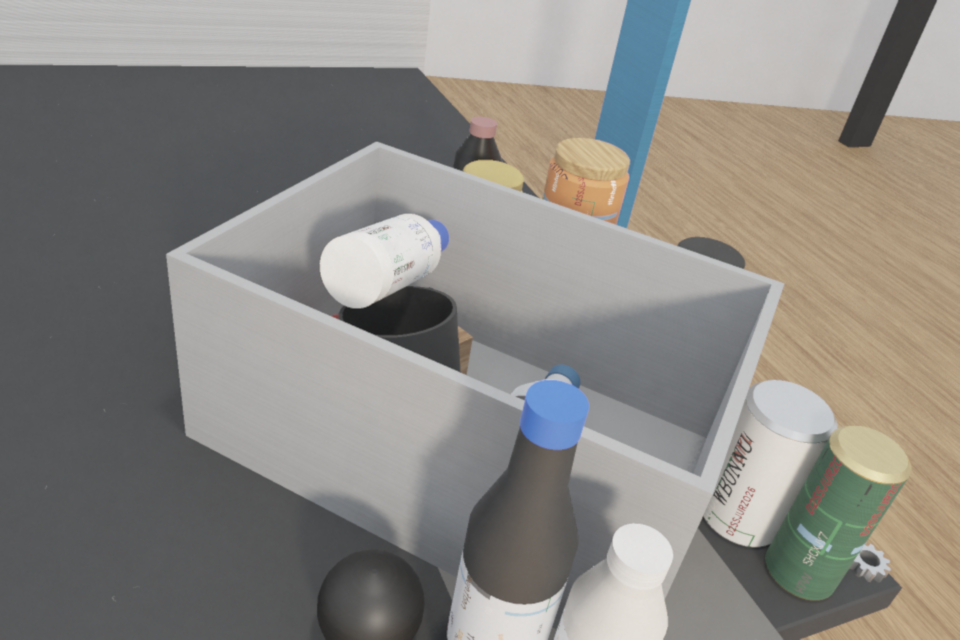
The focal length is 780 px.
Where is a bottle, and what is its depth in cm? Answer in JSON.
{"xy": [381, 258], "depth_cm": 57.1}
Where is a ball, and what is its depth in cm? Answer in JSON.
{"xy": [371, 598], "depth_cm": 45.7}
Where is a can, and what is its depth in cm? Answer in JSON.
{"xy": [836, 511], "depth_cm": 52.5}
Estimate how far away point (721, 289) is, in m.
0.63
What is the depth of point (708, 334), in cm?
65.5
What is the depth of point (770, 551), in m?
0.59
